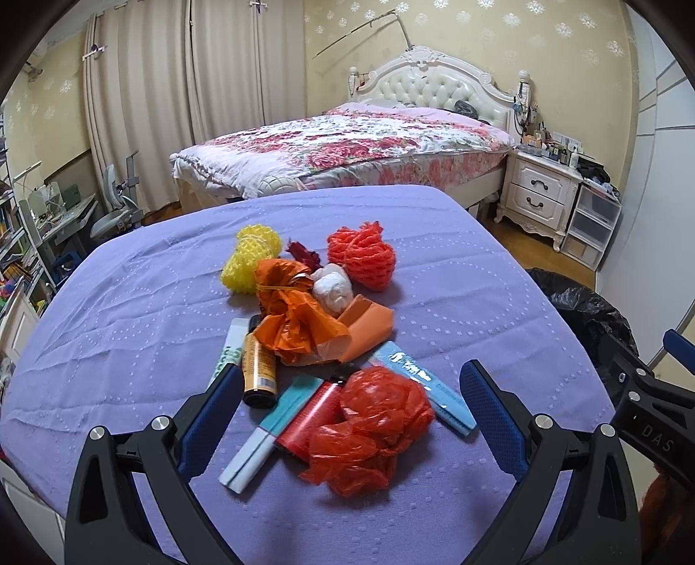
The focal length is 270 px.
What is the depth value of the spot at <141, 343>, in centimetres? 19.7 centimetres
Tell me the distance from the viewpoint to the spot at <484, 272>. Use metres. 0.255 metres
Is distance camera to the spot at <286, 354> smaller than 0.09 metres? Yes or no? No
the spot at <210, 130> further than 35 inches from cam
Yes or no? Yes
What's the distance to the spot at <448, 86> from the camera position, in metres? 1.605 metres
